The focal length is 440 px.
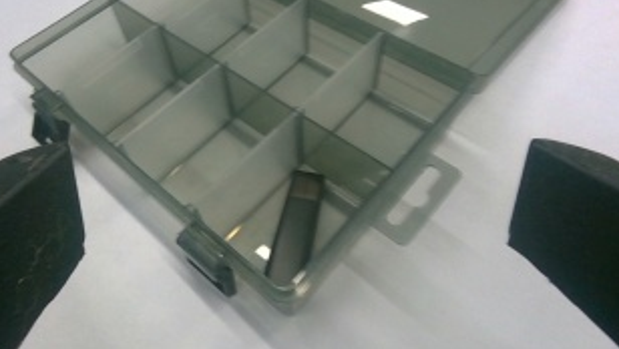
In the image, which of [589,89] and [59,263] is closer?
[59,263]

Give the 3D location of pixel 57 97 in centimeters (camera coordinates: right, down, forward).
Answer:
(-11.9, -3.7, 19.4)

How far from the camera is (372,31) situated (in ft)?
0.714

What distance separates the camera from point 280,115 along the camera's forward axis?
0.199 m

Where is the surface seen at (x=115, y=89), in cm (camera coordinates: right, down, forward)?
(-10.3, -4.5, 22.0)

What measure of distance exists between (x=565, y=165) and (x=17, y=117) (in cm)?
27.2

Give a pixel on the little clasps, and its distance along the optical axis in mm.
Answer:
(205,259), 162 mm

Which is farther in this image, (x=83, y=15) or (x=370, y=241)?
(x=83, y=15)

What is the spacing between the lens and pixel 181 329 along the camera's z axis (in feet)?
0.581

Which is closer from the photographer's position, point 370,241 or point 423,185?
point 423,185

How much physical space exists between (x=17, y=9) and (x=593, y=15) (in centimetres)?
38.6

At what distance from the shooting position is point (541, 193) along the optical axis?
87 millimetres

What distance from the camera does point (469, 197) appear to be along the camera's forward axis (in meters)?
0.211

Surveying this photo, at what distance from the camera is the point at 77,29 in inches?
9.06

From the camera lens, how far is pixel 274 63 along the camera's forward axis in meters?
0.240

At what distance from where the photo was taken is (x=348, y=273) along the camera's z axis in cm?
19.1

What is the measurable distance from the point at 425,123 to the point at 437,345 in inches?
4.35

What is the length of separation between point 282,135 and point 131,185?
0.285 ft
